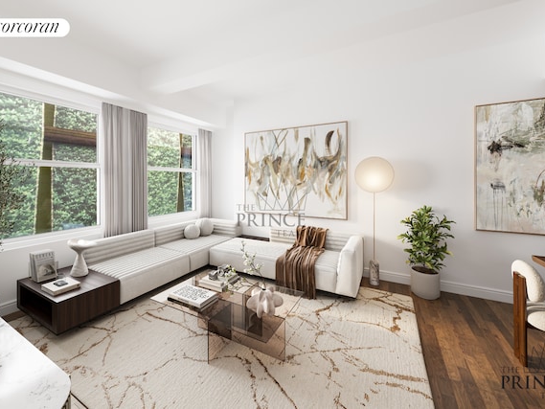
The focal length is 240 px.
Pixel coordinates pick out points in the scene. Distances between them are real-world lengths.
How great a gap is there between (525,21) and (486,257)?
240cm

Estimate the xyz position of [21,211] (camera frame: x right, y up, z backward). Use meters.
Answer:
(-2.73, -0.07, -2.61)

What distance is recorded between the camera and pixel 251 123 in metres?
4.25

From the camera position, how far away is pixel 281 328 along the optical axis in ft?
6.65

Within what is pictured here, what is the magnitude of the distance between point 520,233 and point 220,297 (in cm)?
328

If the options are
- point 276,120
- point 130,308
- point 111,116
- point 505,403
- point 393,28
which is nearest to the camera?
point 505,403

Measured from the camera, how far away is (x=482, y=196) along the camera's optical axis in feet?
9.15

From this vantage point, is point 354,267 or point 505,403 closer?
point 505,403

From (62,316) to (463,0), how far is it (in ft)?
12.7

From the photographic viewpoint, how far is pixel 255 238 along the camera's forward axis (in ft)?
14.3

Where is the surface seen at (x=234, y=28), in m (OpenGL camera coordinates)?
(-0.39, 1.76, -2.41)

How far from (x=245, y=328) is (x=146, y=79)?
10.6 ft

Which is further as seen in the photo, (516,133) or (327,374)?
(516,133)

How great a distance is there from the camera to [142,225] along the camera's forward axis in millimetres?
3656

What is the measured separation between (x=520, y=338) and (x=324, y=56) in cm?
323

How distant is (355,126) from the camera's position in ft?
11.3

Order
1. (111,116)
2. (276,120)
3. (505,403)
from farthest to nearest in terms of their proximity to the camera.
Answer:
(276,120) > (111,116) > (505,403)

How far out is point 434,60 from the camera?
2.97 meters

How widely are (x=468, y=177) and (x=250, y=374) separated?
313cm

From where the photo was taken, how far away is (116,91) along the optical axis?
2.93 m

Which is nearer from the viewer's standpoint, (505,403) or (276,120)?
(505,403)

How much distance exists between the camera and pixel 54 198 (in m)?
2.87

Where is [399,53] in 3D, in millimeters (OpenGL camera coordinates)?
(1458, 1734, -2760)
